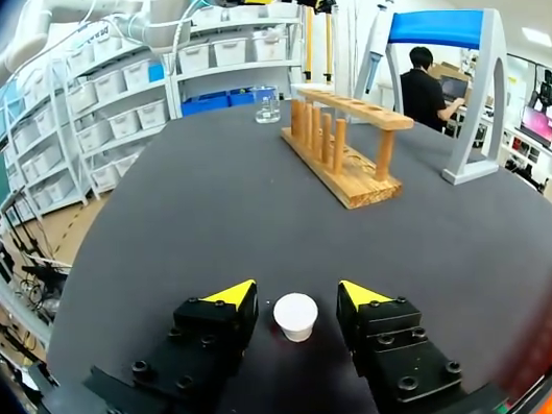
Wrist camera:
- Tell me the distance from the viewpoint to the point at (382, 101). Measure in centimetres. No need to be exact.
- 241 centimeters
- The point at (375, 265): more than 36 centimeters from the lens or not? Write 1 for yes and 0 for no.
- 0
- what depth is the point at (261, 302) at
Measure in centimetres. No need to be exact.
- 13 centimeters
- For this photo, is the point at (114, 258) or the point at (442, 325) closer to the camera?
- The point at (442, 325)
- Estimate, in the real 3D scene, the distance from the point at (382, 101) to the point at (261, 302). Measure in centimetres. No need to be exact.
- 303 centimeters
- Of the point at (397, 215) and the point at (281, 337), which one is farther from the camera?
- The point at (397, 215)
